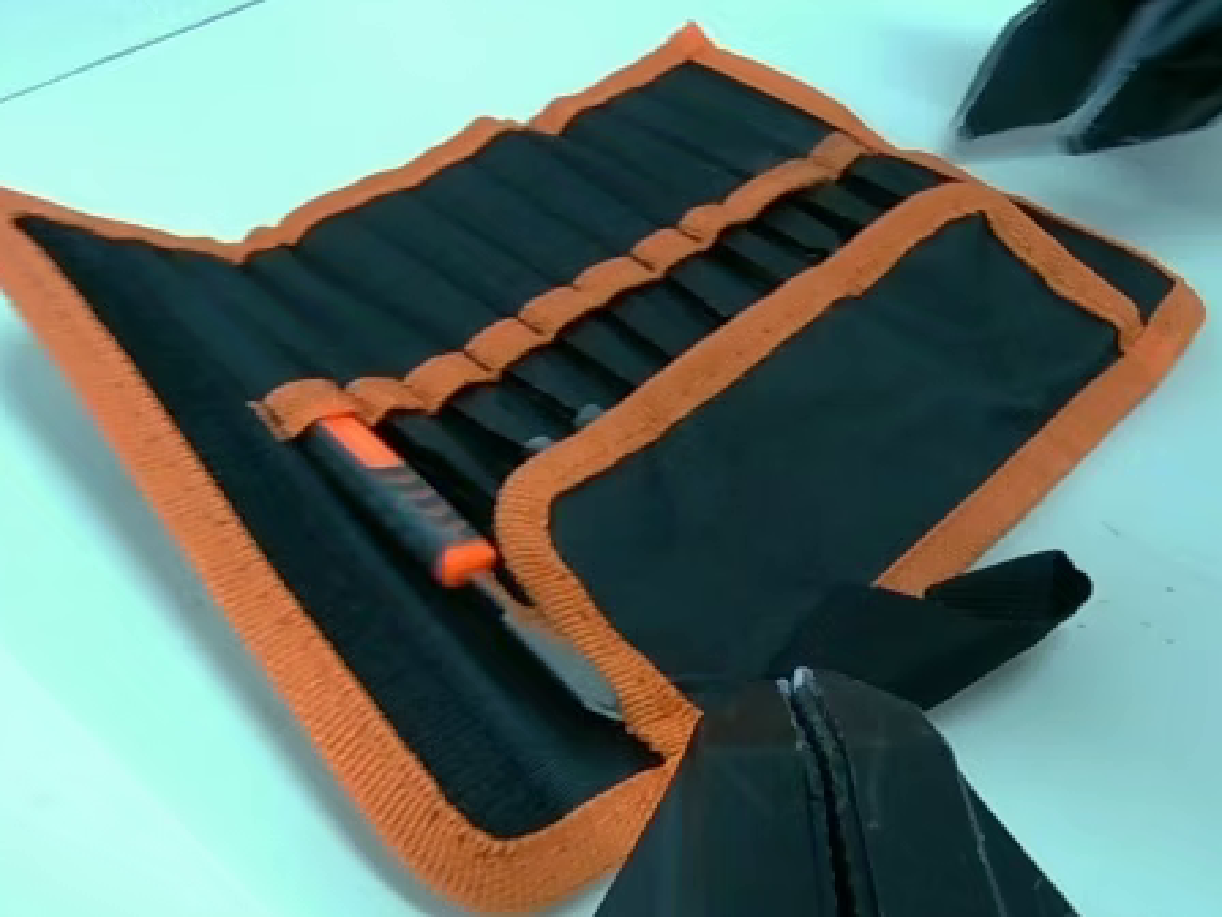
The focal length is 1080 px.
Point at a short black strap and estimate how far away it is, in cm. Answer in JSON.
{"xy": [931, 645], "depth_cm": 16.3}
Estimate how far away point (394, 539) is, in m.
0.17
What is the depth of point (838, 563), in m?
0.18
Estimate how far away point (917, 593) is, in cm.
17.7
